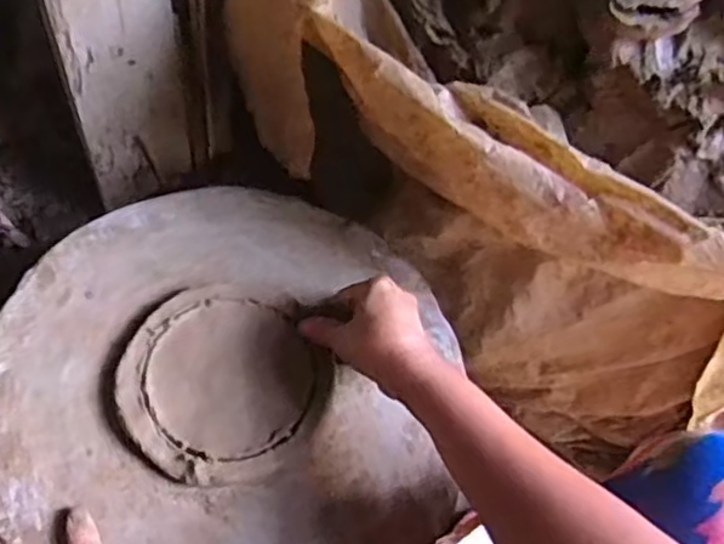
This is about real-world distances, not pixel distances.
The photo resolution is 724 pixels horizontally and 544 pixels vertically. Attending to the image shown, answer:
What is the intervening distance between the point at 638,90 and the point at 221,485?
0.369 meters

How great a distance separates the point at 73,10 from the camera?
21.52 inches

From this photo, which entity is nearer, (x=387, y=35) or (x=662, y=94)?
(x=662, y=94)

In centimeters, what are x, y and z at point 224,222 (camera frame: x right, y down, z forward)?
(-11.6, -4.2, 61.1)

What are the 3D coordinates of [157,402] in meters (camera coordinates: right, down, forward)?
(-0.144, 0.092, 0.505)

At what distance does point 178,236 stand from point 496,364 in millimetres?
308

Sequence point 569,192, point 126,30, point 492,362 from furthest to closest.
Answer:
point 492,362 → point 126,30 → point 569,192

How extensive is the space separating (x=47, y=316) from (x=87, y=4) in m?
0.241

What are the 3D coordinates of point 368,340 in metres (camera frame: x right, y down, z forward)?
(0.004, 0.044, 0.470)

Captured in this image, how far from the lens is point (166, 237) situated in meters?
0.593

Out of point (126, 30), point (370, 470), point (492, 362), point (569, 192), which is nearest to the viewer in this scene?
point (569, 192)

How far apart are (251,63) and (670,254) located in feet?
1.154

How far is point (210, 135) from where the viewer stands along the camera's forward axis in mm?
746

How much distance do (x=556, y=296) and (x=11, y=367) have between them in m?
0.418

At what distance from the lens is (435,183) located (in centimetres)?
51.0

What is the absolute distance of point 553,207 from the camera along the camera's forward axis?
1.514 feet

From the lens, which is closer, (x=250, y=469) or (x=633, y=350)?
(x=250, y=469)

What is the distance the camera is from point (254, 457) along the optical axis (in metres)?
0.495

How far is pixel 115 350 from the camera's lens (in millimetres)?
527

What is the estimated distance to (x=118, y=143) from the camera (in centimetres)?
68.2

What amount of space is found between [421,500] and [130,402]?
214mm

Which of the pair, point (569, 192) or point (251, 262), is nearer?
point (569, 192)

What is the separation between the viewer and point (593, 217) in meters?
0.460
